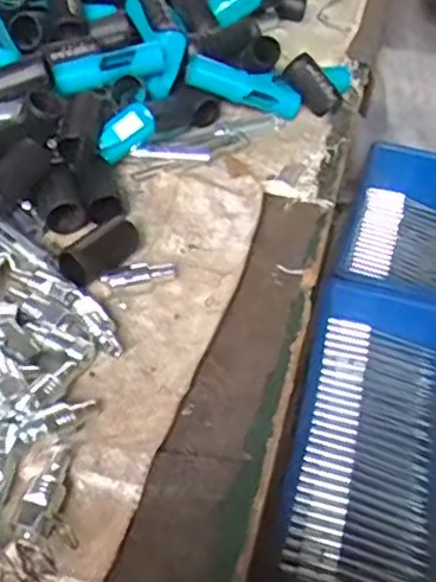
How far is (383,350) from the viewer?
33.16 inches

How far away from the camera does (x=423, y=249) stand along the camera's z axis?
108.0 centimetres

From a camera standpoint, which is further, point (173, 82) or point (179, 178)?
point (173, 82)

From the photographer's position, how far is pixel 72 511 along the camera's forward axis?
422mm

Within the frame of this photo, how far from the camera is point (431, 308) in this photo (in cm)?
84.8

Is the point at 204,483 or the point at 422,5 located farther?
the point at 422,5

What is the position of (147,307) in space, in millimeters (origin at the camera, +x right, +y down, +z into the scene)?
(-54, 13, 549)

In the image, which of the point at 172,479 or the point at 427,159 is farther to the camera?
the point at 427,159

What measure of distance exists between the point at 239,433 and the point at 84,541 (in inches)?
4.86

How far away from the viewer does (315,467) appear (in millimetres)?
739

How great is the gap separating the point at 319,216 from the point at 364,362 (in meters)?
0.251

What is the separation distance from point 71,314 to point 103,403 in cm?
7.6

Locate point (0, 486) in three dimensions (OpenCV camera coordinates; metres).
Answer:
(-0.126, 0.113, 0.412)

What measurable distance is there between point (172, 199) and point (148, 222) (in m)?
0.036

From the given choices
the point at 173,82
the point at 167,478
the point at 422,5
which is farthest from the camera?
the point at 422,5

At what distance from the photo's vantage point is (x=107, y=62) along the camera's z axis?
2.250 ft

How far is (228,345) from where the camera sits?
535mm

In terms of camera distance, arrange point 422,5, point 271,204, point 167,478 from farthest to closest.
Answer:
1. point 422,5
2. point 271,204
3. point 167,478

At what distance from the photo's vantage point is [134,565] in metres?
0.398

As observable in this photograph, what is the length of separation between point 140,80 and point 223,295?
0.248m

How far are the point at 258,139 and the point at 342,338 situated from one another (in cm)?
25.5

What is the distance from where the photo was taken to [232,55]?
785 millimetres

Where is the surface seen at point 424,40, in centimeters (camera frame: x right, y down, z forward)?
(38.3, -46.4, 137.0)
